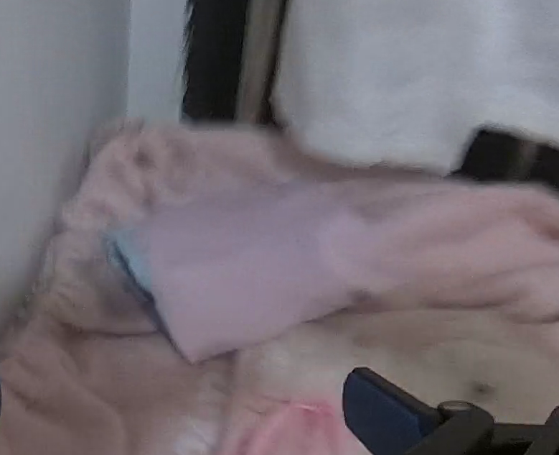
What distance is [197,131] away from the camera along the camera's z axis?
0.452 m

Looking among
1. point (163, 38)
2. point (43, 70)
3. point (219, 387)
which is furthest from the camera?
point (163, 38)

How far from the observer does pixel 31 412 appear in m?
0.244

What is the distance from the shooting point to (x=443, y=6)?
1.068 ft

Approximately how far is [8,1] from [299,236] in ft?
0.760

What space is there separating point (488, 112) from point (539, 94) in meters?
0.049

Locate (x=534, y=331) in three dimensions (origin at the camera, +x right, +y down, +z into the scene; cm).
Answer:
(18.6, 7.1, 34.7)

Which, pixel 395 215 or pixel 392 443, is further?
pixel 395 215

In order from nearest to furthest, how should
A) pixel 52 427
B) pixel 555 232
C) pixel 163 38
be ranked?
pixel 52 427 → pixel 555 232 → pixel 163 38

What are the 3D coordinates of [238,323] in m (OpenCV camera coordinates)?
(-0.024, 0.057, 0.313)

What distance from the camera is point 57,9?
0.325 m

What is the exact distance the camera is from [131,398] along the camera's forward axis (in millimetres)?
272

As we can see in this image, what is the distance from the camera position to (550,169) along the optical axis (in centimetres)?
49.4

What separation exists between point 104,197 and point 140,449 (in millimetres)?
189

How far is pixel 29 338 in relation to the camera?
0.273 metres

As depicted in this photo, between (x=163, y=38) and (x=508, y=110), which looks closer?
(x=508, y=110)

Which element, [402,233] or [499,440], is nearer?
[499,440]

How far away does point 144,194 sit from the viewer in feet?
1.265

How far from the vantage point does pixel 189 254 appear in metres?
0.319

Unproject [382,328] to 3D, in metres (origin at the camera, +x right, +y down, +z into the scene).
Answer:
(0.067, 0.063, 0.333)

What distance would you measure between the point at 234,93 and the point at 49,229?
0.207 m

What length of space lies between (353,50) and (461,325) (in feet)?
0.623

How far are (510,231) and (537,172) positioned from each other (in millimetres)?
100
